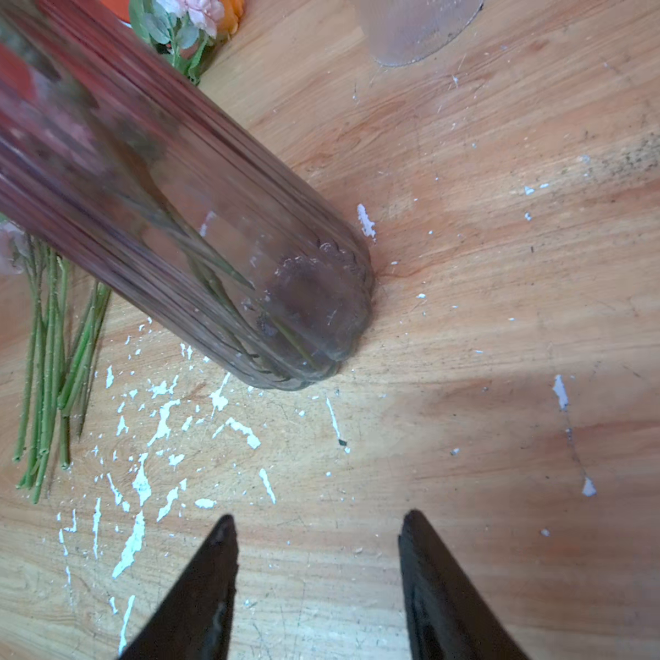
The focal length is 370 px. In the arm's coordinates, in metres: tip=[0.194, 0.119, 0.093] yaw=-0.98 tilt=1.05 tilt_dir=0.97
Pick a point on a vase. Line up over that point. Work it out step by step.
Vase: at (23, 92)
Going straight down, the gripper lands at: (422, 525)
Gap right in the picture ≈ -0.033 m
Gap up in the picture ≈ 0.089 m
Picture right, in the arm's axes = (cos(yaw), sin(yaw)) = (cos(-0.98), sin(-0.98)) = (0.557, -0.830)
Picture up, in the arm's axes = (-sin(yaw), cos(yaw)) = (0.830, 0.557)
Move = gap right × picture right + gap up × picture up = -0.033 × (0.557, -0.830) + 0.089 × (0.830, 0.557) = (0.055, 0.077) m
Goal = tip + move = (0.194, 0.119) + (0.055, 0.077) = (0.249, 0.196) m
Length of the move = √(0.055² + 0.077²) = 0.095 m
Already lined up (within 0.02 m)? 0.095 ≥ 0.02, so no
